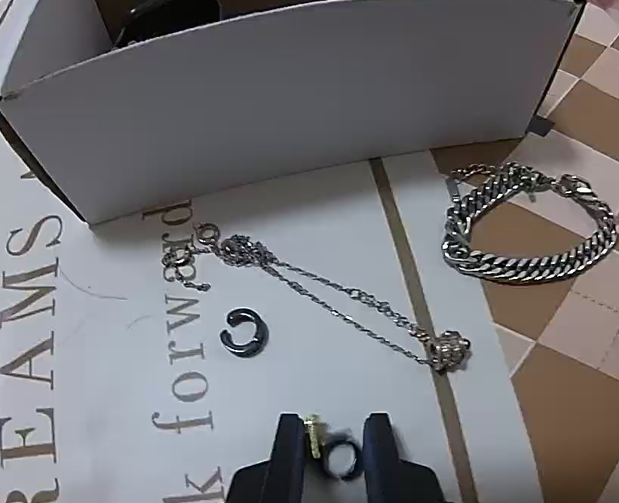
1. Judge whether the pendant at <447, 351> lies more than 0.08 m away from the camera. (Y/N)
Y.
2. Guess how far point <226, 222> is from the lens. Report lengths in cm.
16.3 cm.
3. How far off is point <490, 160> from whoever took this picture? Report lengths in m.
0.171 m.
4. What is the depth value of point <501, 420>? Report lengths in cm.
12.5 cm.
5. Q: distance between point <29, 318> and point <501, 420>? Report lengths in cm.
16.8 cm.
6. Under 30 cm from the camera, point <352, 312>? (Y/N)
Y.
